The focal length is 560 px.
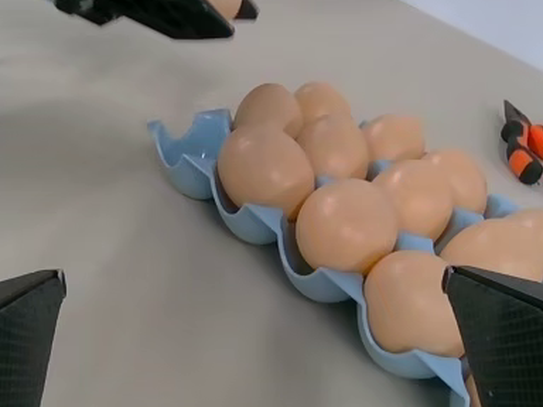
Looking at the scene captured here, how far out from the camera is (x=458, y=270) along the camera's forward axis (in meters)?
0.103

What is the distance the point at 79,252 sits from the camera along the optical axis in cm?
24.0

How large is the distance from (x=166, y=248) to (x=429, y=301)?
12.0 centimetres

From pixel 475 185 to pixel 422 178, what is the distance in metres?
0.044

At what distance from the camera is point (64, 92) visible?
36.5cm

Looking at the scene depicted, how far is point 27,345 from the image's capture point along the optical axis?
0.264 ft

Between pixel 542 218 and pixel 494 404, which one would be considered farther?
pixel 542 218

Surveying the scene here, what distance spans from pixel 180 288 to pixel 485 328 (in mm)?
166

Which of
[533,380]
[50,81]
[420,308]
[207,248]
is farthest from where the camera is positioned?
[50,81]

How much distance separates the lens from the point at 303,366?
0.220m

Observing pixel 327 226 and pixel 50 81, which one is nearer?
pixel 327 226

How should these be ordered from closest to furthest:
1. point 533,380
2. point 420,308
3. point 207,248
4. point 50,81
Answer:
point 533,380 → point 420,308 → point 207,248 → point 50,81

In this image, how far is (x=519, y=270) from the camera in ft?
0.803

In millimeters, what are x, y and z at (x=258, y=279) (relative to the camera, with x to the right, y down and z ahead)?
(-6, 35, 259)

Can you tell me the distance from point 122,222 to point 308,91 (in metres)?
0.149

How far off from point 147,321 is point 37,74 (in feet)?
0.780

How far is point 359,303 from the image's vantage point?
21.8 cm

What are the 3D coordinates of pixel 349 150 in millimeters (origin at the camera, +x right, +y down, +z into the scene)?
(40, -27, 295)

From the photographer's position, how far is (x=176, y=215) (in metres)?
0.283

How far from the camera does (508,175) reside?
0.432 metres

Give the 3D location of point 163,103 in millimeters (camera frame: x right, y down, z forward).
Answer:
(-75, -68, 388)

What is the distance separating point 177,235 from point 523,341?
20.7 cm

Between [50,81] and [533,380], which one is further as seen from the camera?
[50,81]
